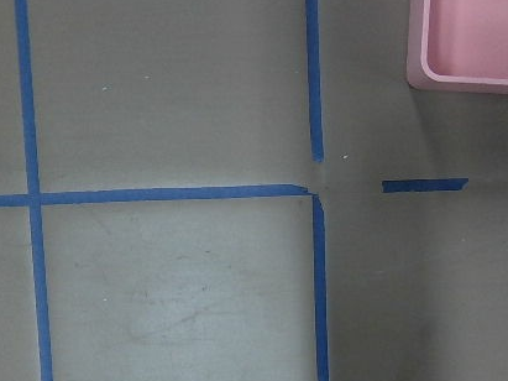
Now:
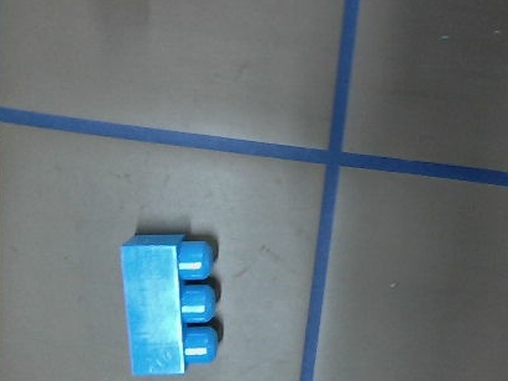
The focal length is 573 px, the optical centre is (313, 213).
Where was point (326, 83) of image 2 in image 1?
[16, 140]
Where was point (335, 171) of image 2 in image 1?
[37, 210]
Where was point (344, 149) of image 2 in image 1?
[41, 190]
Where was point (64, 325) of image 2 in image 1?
out of view
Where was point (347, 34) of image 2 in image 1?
[25, 99]
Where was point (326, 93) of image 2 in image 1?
[17, 148]
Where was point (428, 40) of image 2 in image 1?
[91, 93]
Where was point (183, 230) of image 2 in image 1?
out of view
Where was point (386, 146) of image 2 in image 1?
[75, 183]
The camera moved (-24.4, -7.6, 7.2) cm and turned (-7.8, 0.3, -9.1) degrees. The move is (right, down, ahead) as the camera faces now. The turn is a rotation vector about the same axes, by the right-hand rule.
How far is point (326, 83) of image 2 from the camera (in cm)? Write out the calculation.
Same point in image 1: (16, 140)
Lens distortion: small
Without the rotation = (16, 140) rotated by (7.8, -0.3, 9.1) degrees = (24, 10)
Shift in x = 24 - 326 = -302 px
Pixels from centre = 24 - 313 = -289 px
Depth = (focal length * move right - pixels from centre * move ahead) / shift = (573 * (-24.4) - (-289) * 7.2) / (-302) = (-13981.2 - (-2080.8)) / (-302) = -11900.4 / (-302) = 39.4 cm
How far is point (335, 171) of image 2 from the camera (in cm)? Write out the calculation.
Same point in image 1: (37, 210)
Lens distortion: small
Without the rotation = (37, 210) rotated by (7.8, -0.3, 9.1) degrees = (39, 87)
Shift in x = 39 - 335 = -296 px
Pixels from centre = 39 - 313 = -274 px
Depth = (focal length * move right - pixels from centre * move ahead) / shift = (573 * (-24.4) - (-274) * 7.2) / (-296) = (-13981.2 - (-1972.8)) / (-296) = -12008.4 / (-296) = 40.6 cm
